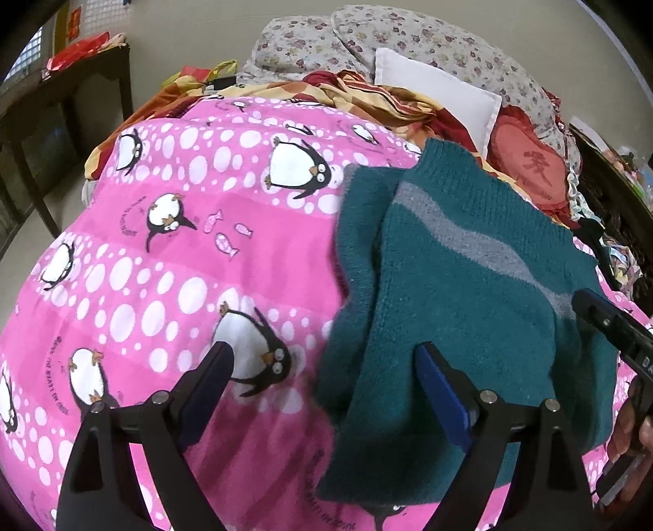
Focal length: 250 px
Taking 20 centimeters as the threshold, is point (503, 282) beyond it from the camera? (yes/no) no
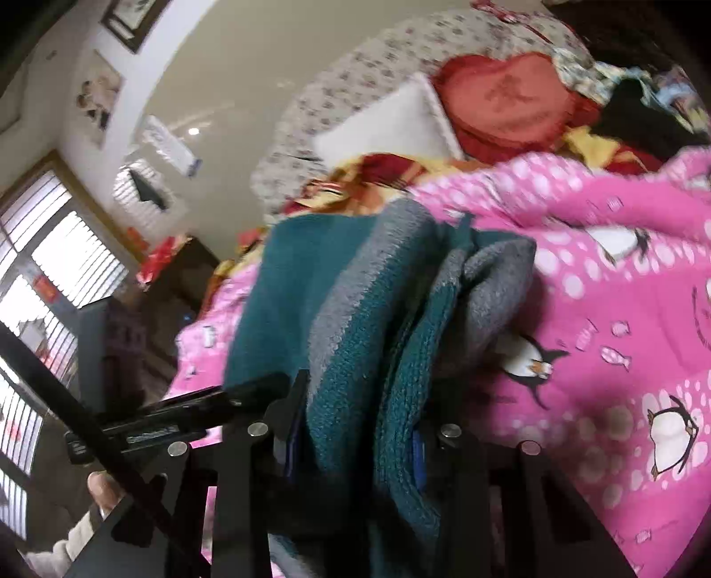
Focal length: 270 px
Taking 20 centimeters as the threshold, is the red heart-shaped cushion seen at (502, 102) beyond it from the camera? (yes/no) yes
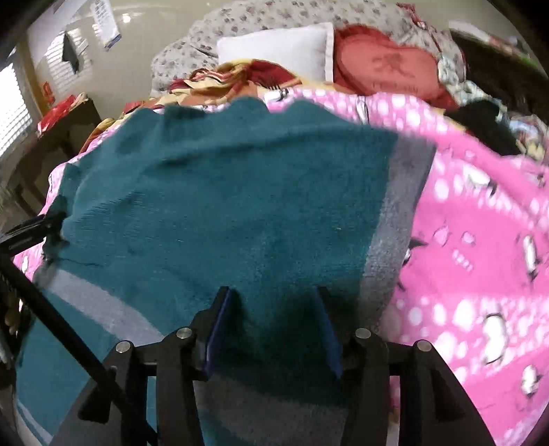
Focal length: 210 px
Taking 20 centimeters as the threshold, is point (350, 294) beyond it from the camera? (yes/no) no
